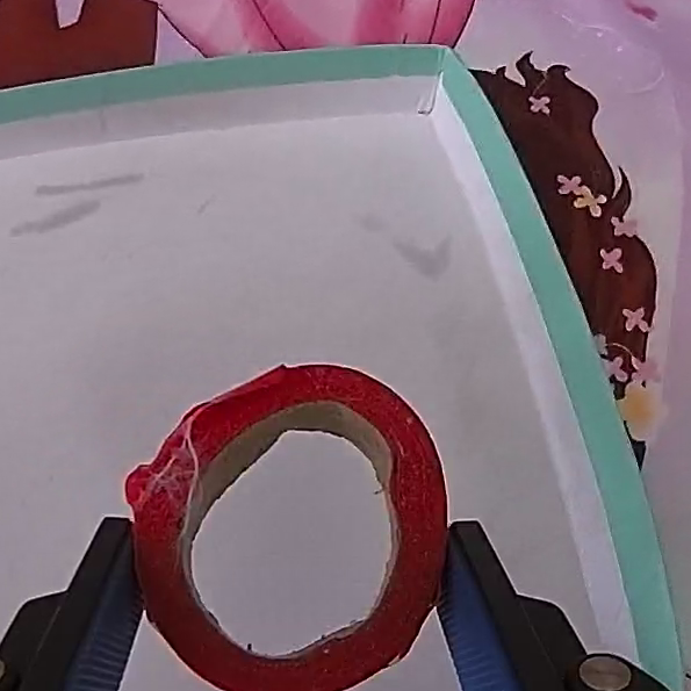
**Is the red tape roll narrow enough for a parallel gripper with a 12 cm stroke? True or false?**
true

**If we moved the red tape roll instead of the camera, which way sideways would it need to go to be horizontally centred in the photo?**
right

